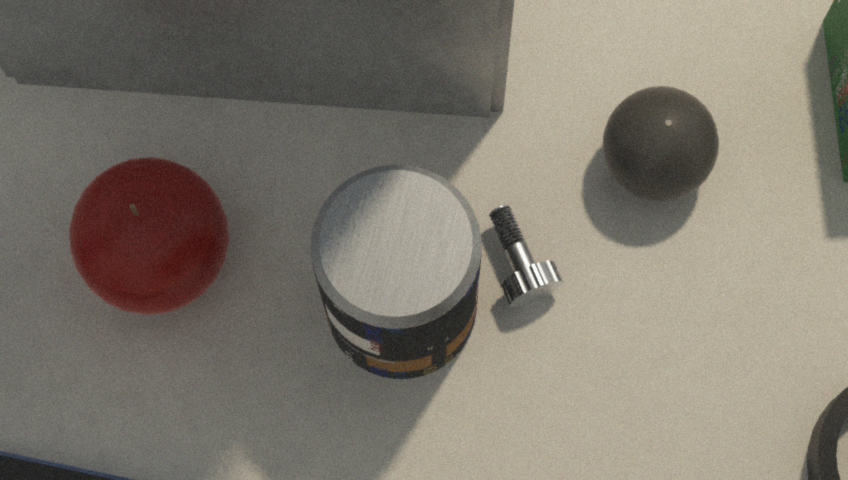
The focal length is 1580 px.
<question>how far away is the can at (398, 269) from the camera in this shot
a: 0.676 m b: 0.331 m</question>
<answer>a</answer>
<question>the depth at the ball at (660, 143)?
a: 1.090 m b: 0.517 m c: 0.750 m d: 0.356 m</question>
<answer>c</answer>
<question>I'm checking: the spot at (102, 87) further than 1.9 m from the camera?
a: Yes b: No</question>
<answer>b</answer>
